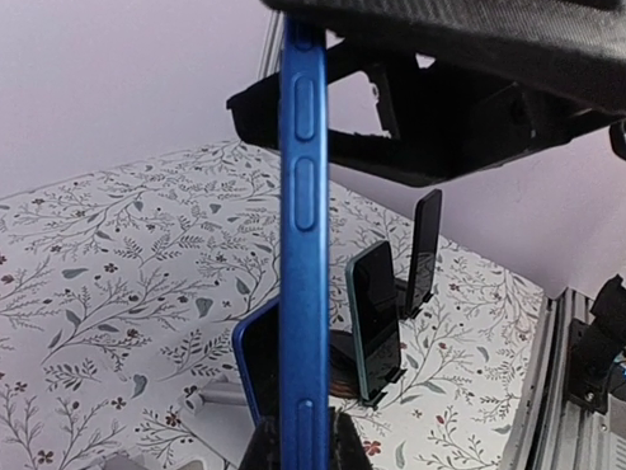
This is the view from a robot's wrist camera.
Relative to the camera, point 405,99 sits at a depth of 15.1 centimeters.
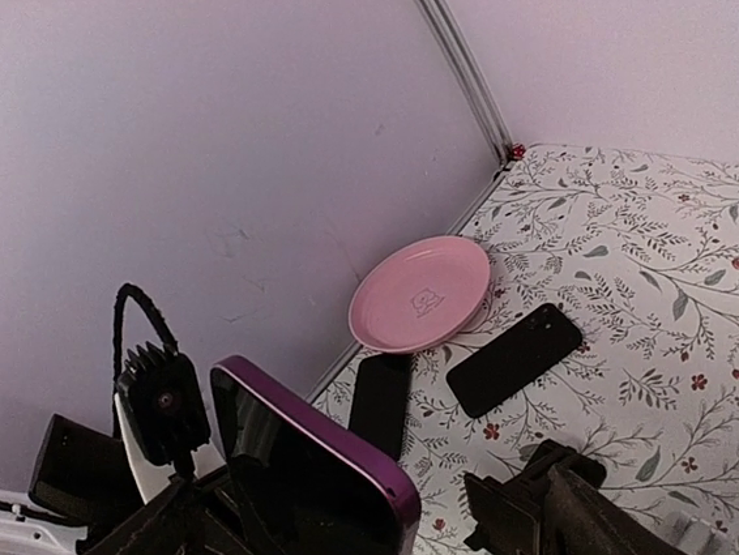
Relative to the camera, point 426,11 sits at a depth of 60.4 centimeters.
